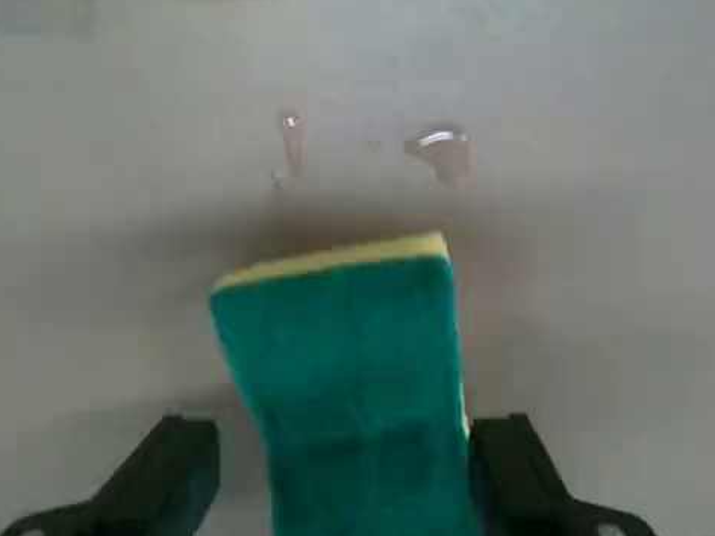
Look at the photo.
Question: I need to know which of pixel [347, 367] and pixel [5, 262] is farther from the camera.
Answer: Between pixel [347, 367] and pixel [5, 262], the greater distance from the camera belongs to pixel [5, 262].

Question: Range to the sponge @ [349, 411] (millimetres)?
Answer: From the viewpoint of this photo, the sponge @ [349, 411] is 166mm away.

Question: Check whether the distance from the camera to pixel [212, 367] is below 280mm. Write 1 for yes and 0 for no.
Answer: 1

Question: Next, the distance between the sponge @ [349, 411] and pixel [41, 117]. Report lengths in millimetres.
Answer: The direct distance between the sponge @ [349, 411] and pixel [41, 117] works out to 129mm.

Question: how far away is pixel [109, 349] from the camera in this shot
Report lengths in millimetres.
Answer: From the lens, pixel [109, 349] is about 200mm away.

